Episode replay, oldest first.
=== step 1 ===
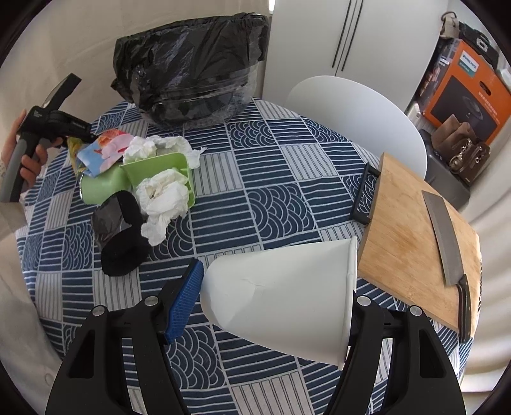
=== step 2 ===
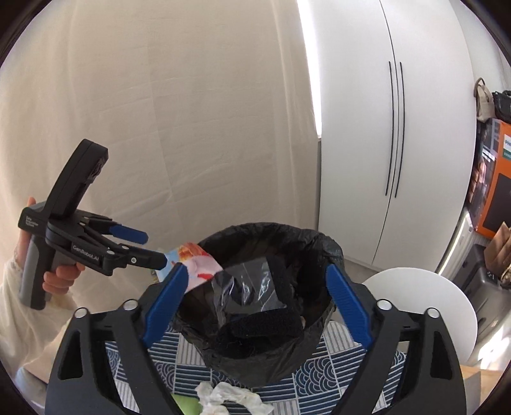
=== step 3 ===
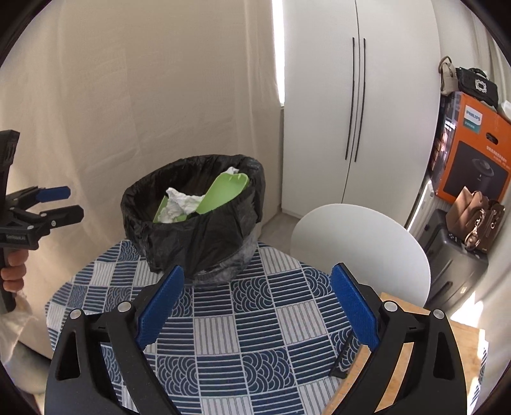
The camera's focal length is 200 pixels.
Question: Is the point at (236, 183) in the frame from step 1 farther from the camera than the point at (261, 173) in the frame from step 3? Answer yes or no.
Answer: no

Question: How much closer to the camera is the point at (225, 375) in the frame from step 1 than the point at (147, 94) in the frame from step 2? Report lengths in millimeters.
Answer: 280 millimetres

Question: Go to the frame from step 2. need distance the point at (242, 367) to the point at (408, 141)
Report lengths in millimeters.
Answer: approx. 1161 millimetres

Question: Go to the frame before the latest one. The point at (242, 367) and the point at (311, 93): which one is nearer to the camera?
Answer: the point at (242, 367)

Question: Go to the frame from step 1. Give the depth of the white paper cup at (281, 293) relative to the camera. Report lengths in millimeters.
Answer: approx. 91 millimetres

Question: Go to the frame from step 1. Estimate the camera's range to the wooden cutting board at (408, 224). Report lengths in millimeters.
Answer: approx. 226 millimetres

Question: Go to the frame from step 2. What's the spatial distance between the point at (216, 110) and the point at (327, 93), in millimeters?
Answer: approx. 773 millimetres

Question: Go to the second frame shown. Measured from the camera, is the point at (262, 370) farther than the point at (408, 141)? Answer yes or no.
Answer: no

